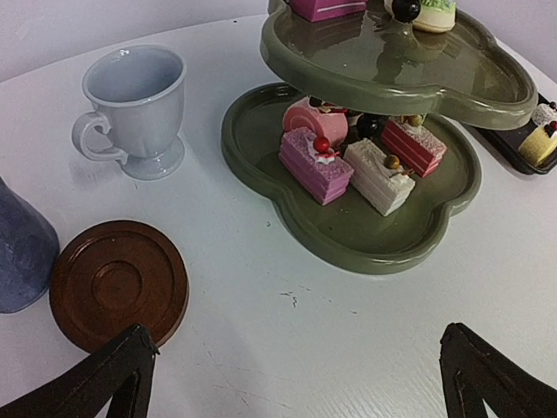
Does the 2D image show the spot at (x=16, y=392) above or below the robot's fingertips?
below
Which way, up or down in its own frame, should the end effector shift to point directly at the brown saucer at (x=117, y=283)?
down
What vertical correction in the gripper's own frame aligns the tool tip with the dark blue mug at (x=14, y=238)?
down: 2.9 centimetres
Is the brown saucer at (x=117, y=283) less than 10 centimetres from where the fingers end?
no
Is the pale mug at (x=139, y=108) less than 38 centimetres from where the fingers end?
yes
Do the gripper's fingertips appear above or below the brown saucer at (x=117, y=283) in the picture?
below
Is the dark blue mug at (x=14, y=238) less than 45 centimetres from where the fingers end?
yes
